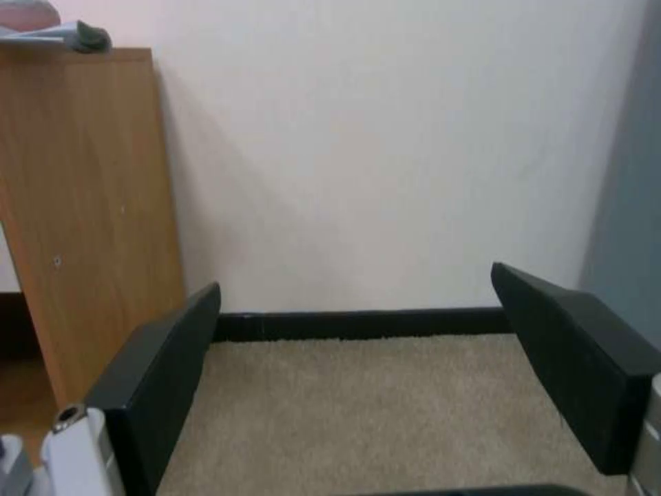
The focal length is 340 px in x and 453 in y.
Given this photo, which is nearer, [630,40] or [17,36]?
[17,36]

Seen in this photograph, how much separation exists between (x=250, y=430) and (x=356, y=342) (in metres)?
0.28

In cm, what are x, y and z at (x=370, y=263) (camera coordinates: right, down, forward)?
(8.4, 2.3, 71.5)

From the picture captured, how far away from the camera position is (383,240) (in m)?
0.70

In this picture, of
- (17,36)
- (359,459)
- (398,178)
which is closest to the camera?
(17,36)

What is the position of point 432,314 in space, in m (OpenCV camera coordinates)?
(0.229, 0.112, 0.761)

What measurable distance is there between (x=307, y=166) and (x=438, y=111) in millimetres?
256

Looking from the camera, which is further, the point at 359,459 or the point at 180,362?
the point at 359,459

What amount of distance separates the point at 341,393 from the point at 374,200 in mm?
296

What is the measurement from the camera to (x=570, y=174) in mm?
670

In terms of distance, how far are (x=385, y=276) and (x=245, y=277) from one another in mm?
302

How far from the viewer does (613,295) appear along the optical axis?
0.64 m

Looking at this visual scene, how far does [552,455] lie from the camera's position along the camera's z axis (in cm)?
57.3

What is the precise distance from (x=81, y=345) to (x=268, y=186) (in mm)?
360

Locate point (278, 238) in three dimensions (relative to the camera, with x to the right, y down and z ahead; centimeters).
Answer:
(-10.9, -1.7, 68.7)

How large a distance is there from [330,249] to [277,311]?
16.5 centimetres

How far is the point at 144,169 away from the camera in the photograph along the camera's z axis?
1.732 feet

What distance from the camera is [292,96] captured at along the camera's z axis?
60.0cm

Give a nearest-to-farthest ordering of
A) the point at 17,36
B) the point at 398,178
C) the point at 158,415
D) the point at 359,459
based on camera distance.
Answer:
the point at 158,415, the point at 17,36, the point at 359,459, the point at 398,178

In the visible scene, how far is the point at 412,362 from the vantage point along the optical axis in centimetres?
72.8

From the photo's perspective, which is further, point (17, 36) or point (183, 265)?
point (183, 265)

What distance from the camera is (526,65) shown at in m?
0.60

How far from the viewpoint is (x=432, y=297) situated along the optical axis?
74.9 centimetres
